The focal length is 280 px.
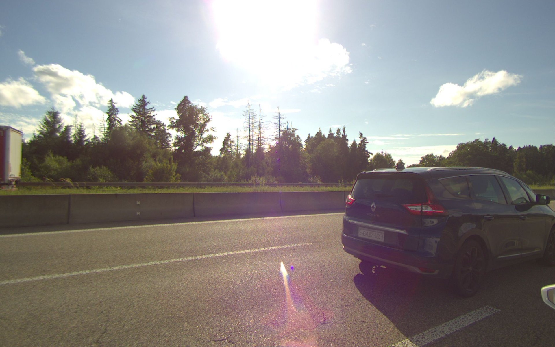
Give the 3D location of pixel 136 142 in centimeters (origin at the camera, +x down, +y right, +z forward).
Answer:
(-700, -3134, 6248)

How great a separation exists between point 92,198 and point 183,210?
8.65ft

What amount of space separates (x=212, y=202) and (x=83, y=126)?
70.0 meters

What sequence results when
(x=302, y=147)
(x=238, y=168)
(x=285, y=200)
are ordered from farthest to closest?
(x=302, y=147), (x=238, y=168), (x=285, y=200)

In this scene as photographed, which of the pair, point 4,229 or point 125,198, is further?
point 125,198

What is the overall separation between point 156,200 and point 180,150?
60907mm

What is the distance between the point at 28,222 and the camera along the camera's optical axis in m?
7.54

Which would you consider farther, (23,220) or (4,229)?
(23,220)

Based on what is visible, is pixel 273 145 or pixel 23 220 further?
pixel 273 145

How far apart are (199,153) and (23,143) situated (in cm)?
5015

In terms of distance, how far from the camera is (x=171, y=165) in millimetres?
32718

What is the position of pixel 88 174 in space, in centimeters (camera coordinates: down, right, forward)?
(-18, -3163, 4713)

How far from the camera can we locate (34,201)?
7.81m

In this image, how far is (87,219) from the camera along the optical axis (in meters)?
8.23

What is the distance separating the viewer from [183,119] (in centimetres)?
6515

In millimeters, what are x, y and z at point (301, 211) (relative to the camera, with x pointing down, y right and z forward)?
(311, 196, 2550)

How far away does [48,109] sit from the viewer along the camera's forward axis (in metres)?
64.5

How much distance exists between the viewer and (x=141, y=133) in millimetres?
66787

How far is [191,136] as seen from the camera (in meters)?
68.0

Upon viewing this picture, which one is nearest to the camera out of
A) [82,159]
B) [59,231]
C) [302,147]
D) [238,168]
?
[59,231]

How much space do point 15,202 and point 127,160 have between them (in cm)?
5693

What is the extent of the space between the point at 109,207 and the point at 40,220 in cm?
163

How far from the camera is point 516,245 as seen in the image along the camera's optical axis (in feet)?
14.3
